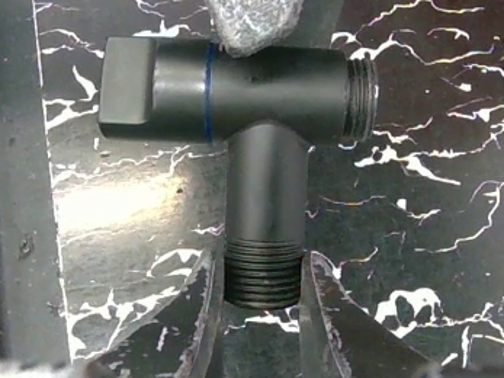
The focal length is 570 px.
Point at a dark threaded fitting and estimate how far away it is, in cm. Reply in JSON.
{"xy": [260, 269], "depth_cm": 13.4}
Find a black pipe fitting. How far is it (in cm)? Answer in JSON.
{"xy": [276, 102], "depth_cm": 12.7}
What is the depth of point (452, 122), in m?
0.35
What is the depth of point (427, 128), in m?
0.35
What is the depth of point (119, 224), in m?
0.32
